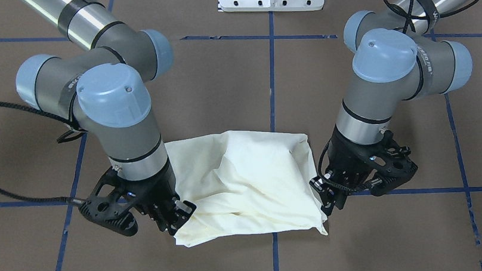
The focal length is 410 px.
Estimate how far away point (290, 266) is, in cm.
78.0
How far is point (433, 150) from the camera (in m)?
0.89
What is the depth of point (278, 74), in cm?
95.7
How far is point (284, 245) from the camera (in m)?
0.79
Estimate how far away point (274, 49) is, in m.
0.98
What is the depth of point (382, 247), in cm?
80.3
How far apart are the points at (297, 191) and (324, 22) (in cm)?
47.3
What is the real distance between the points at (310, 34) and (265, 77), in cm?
16.8
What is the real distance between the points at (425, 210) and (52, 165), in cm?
76.7
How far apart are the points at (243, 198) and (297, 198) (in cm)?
10.3
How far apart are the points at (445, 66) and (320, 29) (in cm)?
50.5
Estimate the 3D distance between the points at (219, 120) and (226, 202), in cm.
20.2
